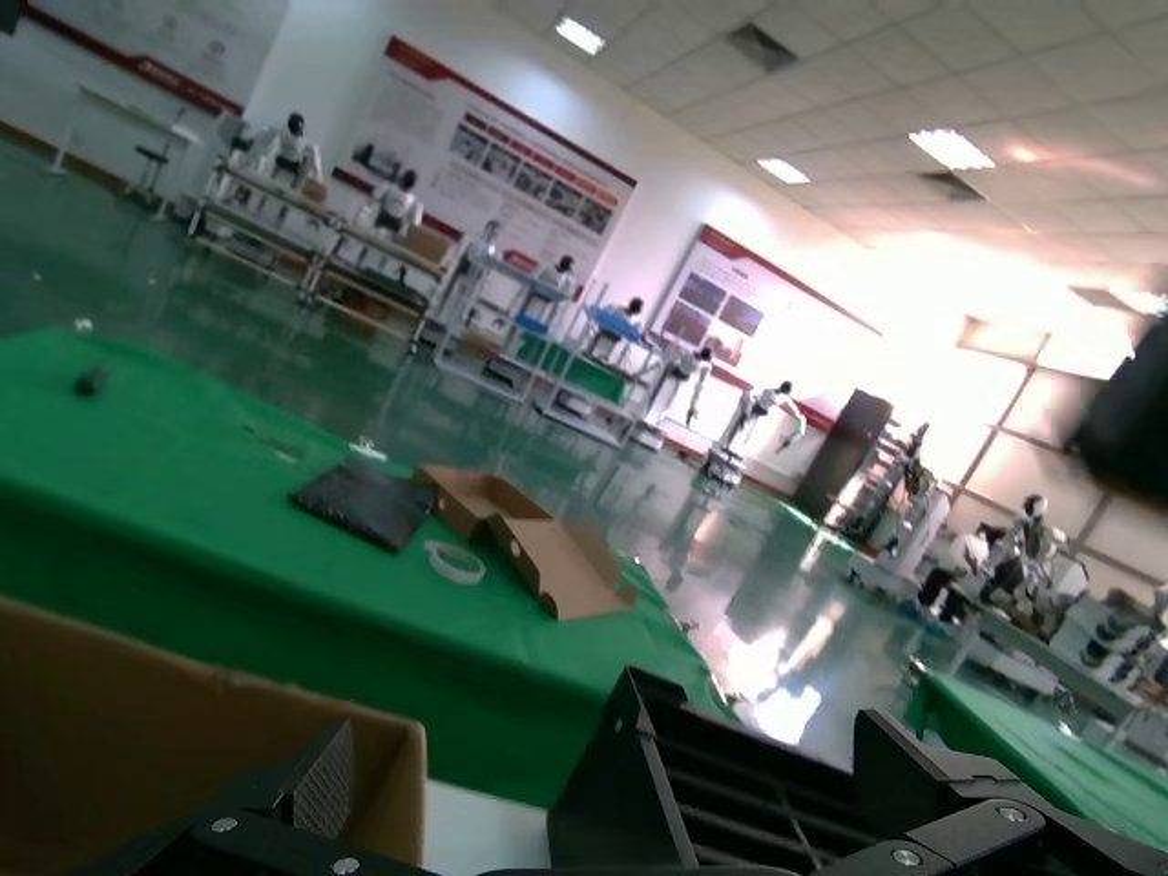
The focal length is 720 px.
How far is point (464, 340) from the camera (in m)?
7.113
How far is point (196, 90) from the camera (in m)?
6.490
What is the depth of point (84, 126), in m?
6.352
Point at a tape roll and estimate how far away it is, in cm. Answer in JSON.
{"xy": [457, 564], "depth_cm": 107.2}
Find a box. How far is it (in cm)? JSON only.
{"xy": [566, 564], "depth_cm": 123.9}
